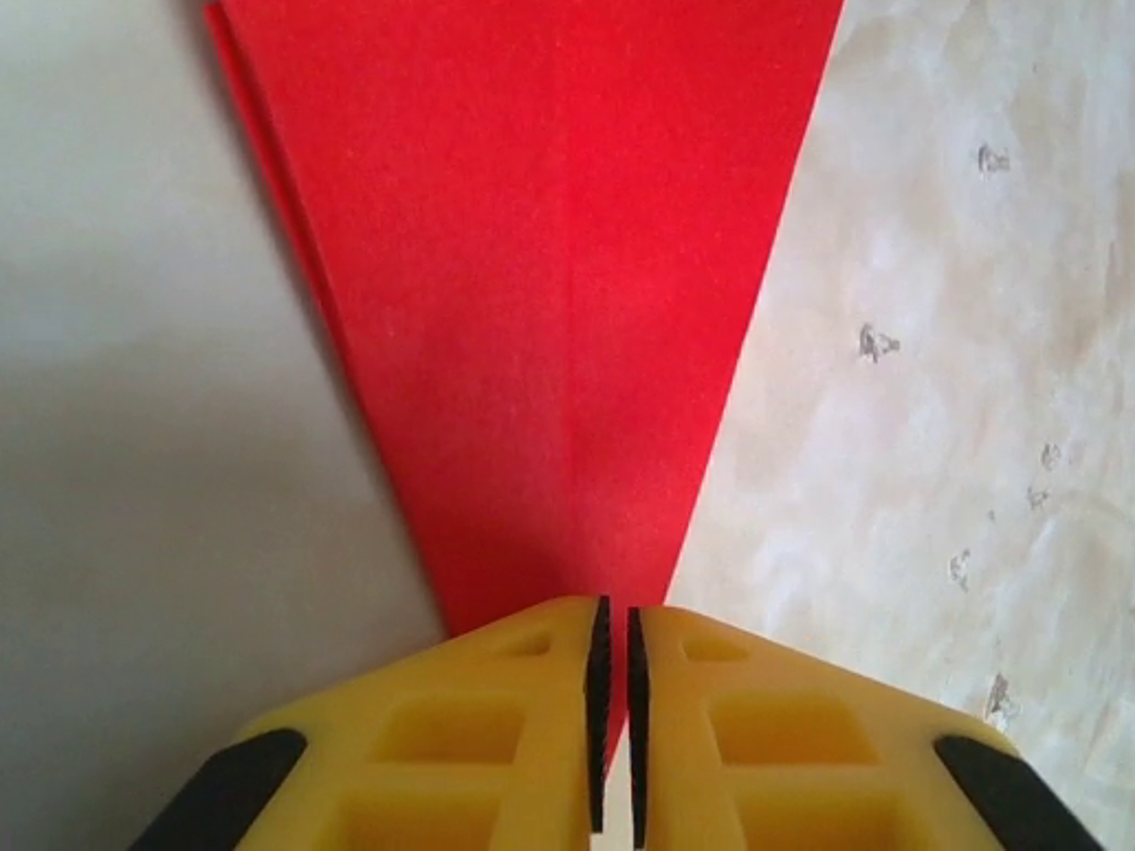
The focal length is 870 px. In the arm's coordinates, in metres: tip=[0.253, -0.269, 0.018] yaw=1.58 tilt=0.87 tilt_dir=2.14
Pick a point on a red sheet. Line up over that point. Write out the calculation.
Red sheet: pixel (526, 36)
Spot straight below the gripper: (575, 628)
Offset right in the image: about -0.009 m
Offset up in the image: about 0.064 m
Image right, in the arm's axes = (cos(yaw), sin(yaw)) = (cos(1.58), sin(1.58)) = (-0.009, 1.000)
Image up, in the arm's axes = (-sin(yaw), cos(yaw)) = (-1.000, -0.009)
Move = offset right * image right + offset up * image up = -0.009 * (-0.009, 1.000) + 0.064 * (-1.000, -0.009) = (-0.064, -0.010) m
Goal = tip + move = (0.253, -0.269) + (-0.064, -0.010) = (0.189, -0.279) m
Length of the move = sqrt((-0.064)^2 + (-0.010)^2) = 0.065 m
Lined up already (within 0.02 m)? 0.065 >= 0.02, so no
